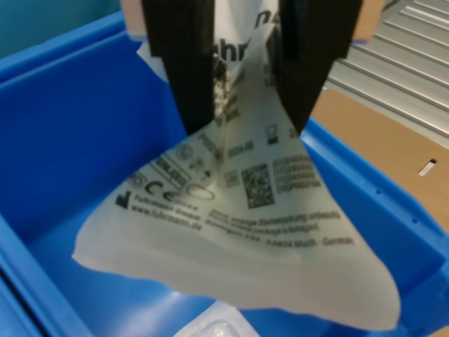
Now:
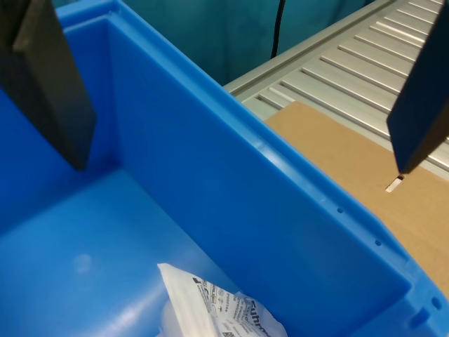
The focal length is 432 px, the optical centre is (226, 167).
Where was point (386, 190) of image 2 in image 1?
[419, 174]
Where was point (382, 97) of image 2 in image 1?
[414, 83]
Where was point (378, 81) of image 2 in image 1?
[410, 66]
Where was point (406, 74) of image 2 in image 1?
[441, 60]
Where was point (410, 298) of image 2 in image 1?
[445, 270]
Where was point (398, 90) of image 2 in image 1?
[431, 76]
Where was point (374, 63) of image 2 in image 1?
[406, 49]
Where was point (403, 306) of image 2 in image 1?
[438, 278]
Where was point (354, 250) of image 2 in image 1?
[392, 228]
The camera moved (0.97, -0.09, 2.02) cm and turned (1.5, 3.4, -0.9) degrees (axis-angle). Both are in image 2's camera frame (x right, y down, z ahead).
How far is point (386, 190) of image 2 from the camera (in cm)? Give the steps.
Match in image 1: (419, 174)
Lens distortion: small
Corrected for the turn = (419, 174) rotated by (-1.5, -3.4, 0.9) degrees = (389, 188)
Shift in x = 389 − 386 = 3 px, too small to triangulate
Estimated depth ≈ 37.5 cm
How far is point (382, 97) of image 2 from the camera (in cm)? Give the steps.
Match in image 1: (414, 83)
Lens distortion: small
Corrected for the turn = (414, 83) rotated by (-1.5, -3.4, 0.9) degrees = (385, 99)
Shift in x = 385 − 382 = 3 px, too small to triangulate
Estimated depth ≈ 47.9 cm
